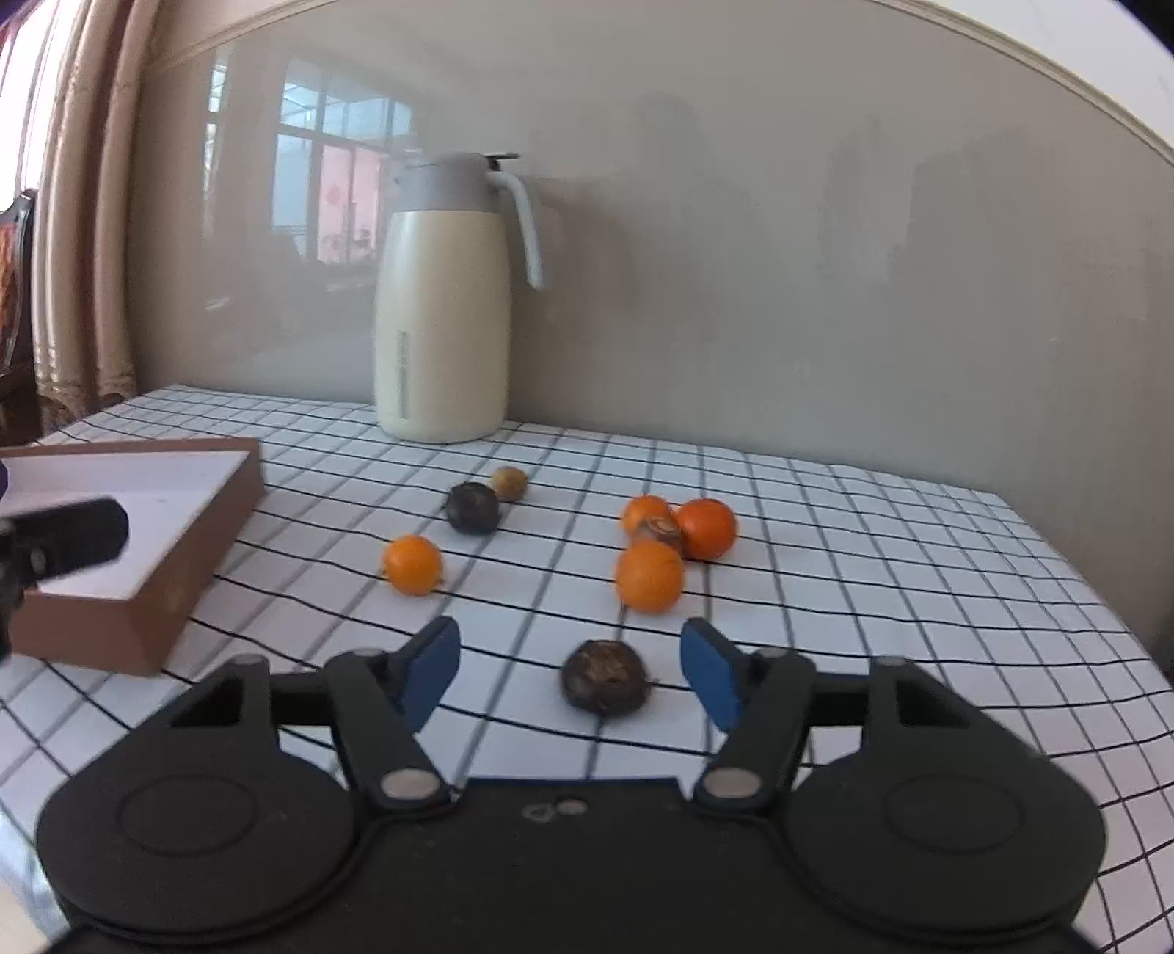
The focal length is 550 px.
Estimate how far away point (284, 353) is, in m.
0.620
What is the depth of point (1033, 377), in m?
0.464
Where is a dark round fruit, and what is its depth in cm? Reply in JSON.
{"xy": [605, 677], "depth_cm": 22.2}
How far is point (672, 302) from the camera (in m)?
0.525
